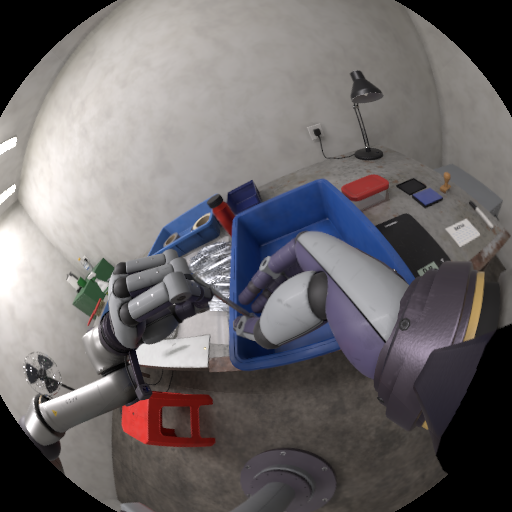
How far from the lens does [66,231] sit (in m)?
1.038

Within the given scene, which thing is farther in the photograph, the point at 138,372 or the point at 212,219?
the point at 212,219

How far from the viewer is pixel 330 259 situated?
0.267ft

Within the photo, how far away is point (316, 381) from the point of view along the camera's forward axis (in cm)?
75.6

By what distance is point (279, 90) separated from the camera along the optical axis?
61.5cm

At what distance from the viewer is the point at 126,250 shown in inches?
51.01

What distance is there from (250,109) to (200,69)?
1.221 feet

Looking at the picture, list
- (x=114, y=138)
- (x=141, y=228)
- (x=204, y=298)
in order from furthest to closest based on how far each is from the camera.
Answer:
(x=141, y=228)
(x=114, y=138)
(x=204, y=298)

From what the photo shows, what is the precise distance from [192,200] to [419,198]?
3.878ft

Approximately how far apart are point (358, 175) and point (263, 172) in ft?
1.786

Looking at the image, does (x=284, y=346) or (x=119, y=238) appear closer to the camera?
(x=284, y=346)

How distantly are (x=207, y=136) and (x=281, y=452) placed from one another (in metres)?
1.752

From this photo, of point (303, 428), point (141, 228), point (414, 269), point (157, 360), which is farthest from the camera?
point (141, 228)

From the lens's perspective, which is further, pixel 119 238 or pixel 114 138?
pixel 119 238

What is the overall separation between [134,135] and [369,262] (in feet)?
4.012

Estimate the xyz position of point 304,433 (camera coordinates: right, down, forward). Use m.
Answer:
(0.258, 0.943, 0.562)

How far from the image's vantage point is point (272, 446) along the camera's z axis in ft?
1.828

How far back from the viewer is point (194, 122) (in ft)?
2.340

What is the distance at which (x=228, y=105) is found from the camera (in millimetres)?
667

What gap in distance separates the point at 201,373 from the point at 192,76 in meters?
1.896

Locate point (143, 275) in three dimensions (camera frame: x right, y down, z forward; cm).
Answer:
(-9.1, 1.6, 12.1)

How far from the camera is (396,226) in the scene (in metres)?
0.373

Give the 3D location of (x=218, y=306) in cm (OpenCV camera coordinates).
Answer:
(-11.2, 15.1, 50.3)
